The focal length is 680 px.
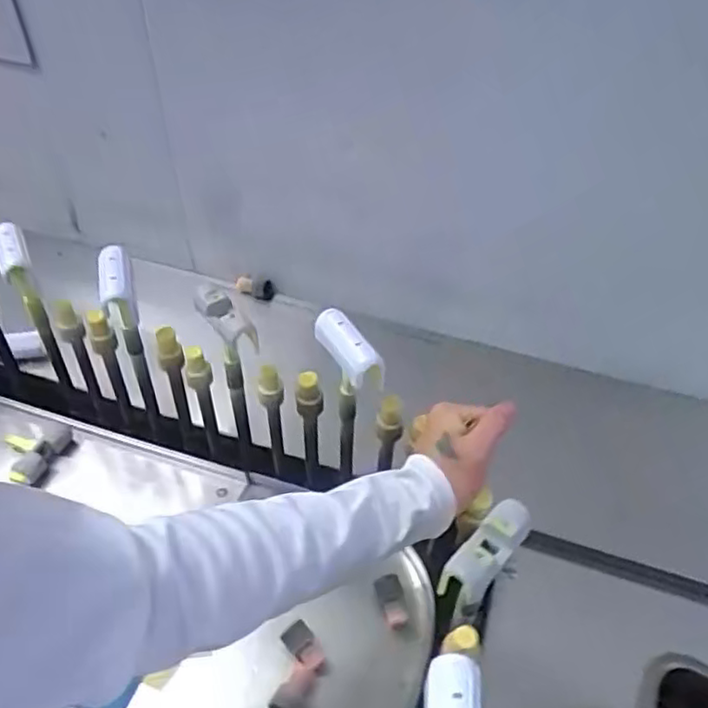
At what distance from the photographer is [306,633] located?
0.629 metres

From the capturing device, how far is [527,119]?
52.6 cm

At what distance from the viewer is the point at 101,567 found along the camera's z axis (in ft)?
1.166

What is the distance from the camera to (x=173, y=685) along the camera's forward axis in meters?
0.611

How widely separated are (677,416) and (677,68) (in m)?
0.414

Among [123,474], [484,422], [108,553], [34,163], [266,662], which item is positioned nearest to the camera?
[108,553]

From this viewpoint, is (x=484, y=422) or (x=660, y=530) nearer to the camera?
(x=484, y=422)

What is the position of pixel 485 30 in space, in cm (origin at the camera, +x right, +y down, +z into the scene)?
(7.3, -18.0, 37.9)

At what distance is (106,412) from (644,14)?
68.2cm

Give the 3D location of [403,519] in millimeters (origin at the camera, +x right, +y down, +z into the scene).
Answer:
(36, 121, 495)

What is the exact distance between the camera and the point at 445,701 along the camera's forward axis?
0.375 meters

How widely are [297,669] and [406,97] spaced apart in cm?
49.4

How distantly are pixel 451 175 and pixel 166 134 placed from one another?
357 millimetres

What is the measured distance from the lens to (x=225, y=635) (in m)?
0.439

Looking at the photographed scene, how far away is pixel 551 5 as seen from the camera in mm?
384

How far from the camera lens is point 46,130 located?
91.2 cm

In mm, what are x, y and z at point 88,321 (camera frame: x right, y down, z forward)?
(-265, -33, 679)

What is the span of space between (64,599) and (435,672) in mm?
205

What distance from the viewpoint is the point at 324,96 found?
1.595ft

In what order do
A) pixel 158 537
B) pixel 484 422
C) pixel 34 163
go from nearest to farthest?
pixel 158 537, pixel 484 422, pixel 34 163

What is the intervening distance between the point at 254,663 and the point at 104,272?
1.237 feet

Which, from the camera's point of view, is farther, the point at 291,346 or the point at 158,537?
the point at 291,346

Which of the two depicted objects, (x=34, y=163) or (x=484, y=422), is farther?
(x=34, y=163)
